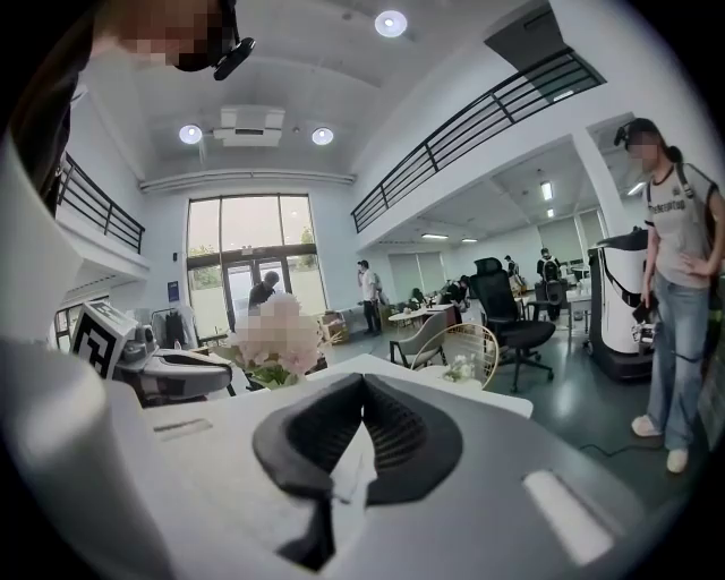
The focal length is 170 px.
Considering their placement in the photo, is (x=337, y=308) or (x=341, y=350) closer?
(x=341, y=350)

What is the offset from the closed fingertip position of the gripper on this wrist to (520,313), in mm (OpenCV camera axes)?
(1844, 237, 1474)

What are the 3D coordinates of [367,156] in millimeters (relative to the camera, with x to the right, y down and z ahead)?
(112, -3959, 4395)

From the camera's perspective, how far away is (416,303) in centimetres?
644.9

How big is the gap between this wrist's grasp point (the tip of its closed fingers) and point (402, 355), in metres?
1.293

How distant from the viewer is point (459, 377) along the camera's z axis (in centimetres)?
79.0

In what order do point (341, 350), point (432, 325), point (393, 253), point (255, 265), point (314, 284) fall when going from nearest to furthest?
point (432, 325) < point (341, 350) < point (255, 265) < point (314, 284) < point (393, 253)

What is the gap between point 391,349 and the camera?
1.371 metres

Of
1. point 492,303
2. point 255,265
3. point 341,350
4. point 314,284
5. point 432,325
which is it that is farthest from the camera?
point 314,284

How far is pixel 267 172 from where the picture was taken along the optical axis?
3.996 m

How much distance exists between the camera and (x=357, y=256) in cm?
561.9

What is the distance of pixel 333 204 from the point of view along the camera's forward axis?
17.512 ft

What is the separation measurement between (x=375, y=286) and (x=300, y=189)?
3901mm

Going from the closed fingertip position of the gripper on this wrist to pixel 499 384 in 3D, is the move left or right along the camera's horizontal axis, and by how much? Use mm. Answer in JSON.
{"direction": "right", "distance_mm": 1334}

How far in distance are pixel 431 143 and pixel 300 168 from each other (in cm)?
382.5

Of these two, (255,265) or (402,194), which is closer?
(402,194)

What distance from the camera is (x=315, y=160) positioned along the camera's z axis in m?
4.701

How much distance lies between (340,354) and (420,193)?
3626mm

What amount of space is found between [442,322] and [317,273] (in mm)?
4546

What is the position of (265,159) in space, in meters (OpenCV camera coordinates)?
(-2.894, -3.819, 3.916)

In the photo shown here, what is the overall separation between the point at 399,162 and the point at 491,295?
144.94 inches

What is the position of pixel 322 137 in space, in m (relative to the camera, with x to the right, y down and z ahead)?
(-1.091, -3.968, 3.563)

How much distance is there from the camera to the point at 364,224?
5.214 meters

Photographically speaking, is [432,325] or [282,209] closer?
[432,325]

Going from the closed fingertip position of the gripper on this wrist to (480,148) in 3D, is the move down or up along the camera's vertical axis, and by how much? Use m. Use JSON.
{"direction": "up", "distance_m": 2.180}

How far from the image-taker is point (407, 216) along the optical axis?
350.0cm

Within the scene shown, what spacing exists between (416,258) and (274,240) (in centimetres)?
527.9
